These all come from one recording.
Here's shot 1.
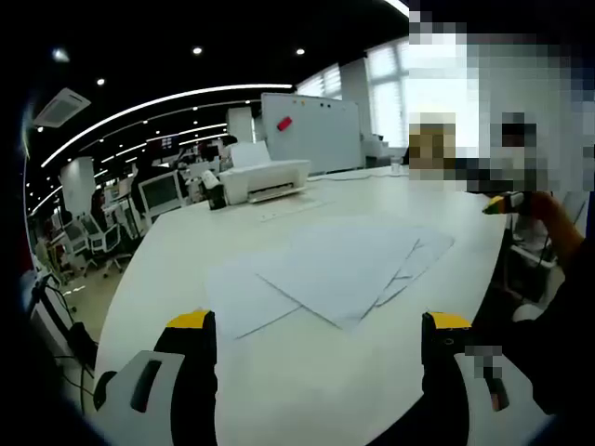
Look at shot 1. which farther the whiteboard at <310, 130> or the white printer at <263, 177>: the whiteboard
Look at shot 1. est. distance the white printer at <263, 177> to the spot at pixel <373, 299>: 74 centimeters
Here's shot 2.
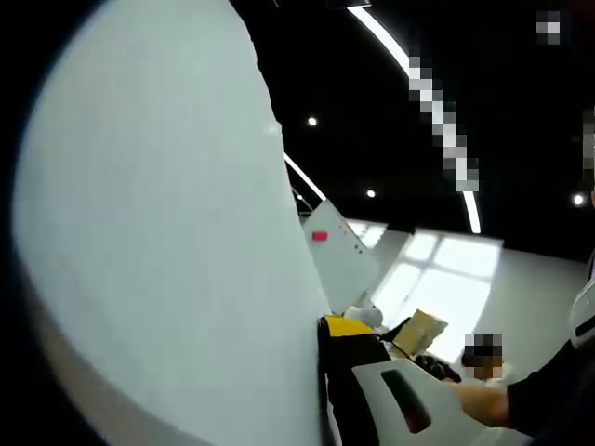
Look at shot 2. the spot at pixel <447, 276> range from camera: 217 centimeters
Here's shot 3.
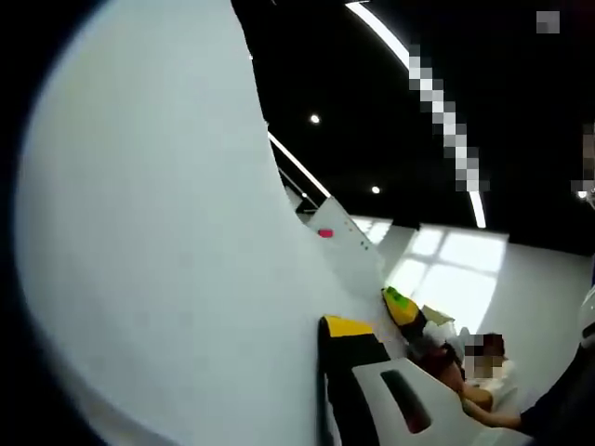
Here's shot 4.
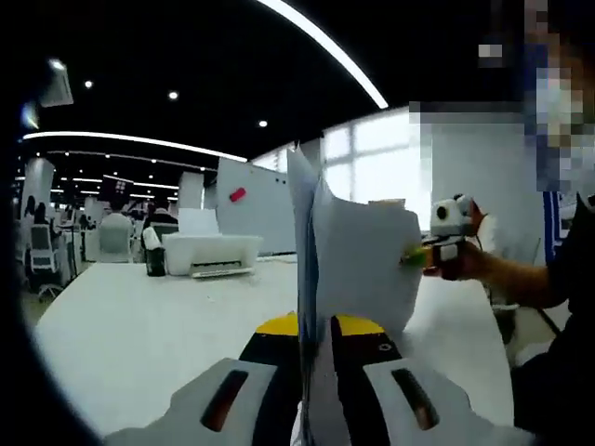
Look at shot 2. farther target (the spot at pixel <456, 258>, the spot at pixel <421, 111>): the spot at pixel <456, 258>
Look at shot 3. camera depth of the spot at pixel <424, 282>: 240 centimeters
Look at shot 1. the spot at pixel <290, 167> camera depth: 89 centimeters
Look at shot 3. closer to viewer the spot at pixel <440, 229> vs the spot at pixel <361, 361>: the spot at pixel <361, 361>
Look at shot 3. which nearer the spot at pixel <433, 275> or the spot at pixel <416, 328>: the spot at pixel <416, 328>
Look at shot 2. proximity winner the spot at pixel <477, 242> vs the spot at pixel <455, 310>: the spot at pixel <455, 310>
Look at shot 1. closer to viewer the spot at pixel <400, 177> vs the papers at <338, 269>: the papers at <338, 269>
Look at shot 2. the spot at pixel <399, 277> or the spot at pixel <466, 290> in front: the spot at pixel <466, 290>
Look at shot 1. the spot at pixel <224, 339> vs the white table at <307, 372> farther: the spot at pixel <224, 339>
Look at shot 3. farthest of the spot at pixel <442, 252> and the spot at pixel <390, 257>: the spot at pixel <390, 257>
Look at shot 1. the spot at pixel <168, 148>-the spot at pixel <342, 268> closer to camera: the spot at pixel <342, 268>
